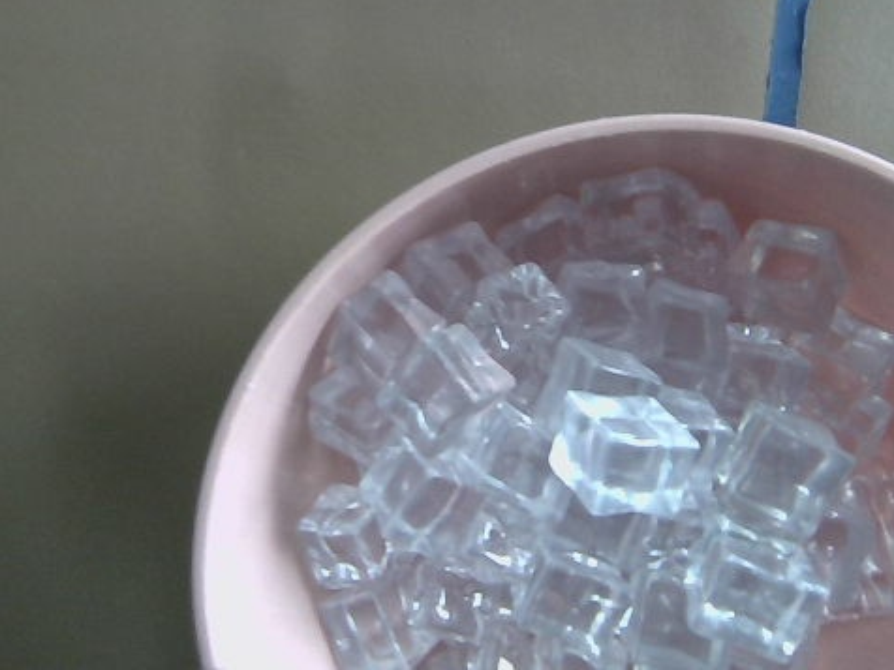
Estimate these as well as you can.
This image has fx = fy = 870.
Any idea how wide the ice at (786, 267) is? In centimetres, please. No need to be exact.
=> 3
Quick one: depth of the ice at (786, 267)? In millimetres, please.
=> 230
